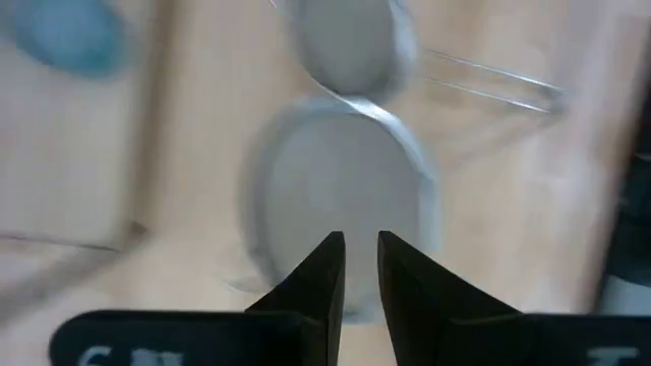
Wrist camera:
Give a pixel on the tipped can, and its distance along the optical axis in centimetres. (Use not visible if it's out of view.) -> not visible
Compared with point (518,225), is point (388,66) farther from the camera? -> no
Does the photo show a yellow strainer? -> no
Locate the large strainer with one point. (Use not visible if it's out of view.) -> (341,198)
